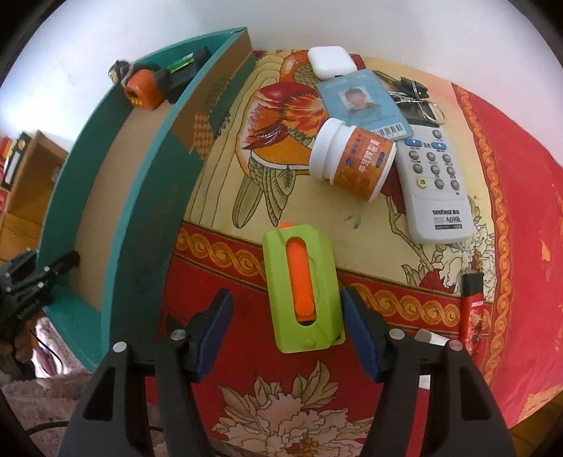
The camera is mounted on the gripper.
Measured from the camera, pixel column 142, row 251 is 12 cm away.
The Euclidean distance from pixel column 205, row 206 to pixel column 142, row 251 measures 6 cm.
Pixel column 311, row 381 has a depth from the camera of 12 cm.
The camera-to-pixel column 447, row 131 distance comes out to 15 cm.
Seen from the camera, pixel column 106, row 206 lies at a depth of 18 cm.
